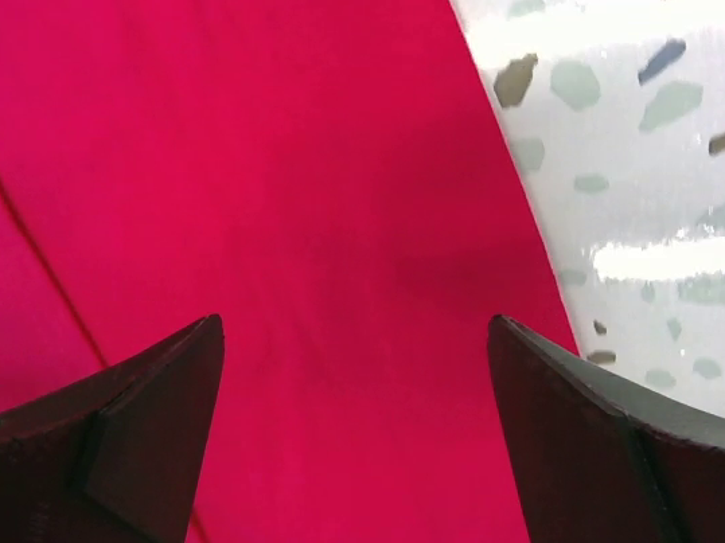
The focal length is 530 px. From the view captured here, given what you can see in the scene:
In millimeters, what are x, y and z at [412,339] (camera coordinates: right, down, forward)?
(21, 28, 223)

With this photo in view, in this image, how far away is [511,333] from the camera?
129 mm

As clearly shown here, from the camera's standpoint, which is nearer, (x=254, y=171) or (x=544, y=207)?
(x=544, y=207)

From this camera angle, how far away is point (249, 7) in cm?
20.1

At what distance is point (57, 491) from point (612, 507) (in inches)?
3.04

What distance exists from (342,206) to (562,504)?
0.470 ft

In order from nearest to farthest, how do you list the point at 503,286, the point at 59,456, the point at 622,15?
the point at 59,456
the point at 622,15
the point at 503,286

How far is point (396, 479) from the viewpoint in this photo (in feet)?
0.81

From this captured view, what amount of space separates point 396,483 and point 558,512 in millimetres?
160

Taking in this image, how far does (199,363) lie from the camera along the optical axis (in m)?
0.12

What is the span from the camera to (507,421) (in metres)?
0.13

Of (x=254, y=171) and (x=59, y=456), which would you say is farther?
(x=254, y=171)

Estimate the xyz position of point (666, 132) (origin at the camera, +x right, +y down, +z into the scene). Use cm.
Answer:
(10.2, -4.7, 17.7)

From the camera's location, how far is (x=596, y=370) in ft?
0.34

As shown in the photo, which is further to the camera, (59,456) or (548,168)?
(548,168)

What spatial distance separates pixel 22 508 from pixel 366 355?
176 mm

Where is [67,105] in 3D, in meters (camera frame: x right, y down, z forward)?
(-0.132, -0.075, 0.234)

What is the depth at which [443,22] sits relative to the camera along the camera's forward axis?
0.18 metres

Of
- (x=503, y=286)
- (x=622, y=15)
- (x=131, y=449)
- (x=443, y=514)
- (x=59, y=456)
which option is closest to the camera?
(x=59, y=456)

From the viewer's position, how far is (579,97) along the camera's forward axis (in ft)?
0.59

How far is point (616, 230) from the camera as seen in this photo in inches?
7.49

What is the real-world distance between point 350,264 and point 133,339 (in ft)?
0.41

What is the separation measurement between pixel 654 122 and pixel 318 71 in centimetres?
12.1
